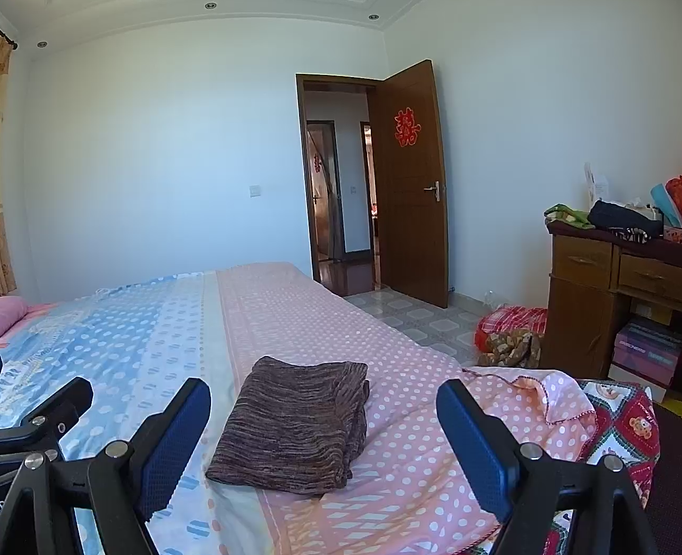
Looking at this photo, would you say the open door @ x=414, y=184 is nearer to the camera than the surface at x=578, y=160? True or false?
false

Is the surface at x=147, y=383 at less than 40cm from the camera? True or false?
false

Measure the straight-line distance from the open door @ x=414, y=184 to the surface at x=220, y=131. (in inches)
about 66.5in

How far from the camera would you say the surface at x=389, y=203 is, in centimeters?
about 307.4cm

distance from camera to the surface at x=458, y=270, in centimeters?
about 250.3cm

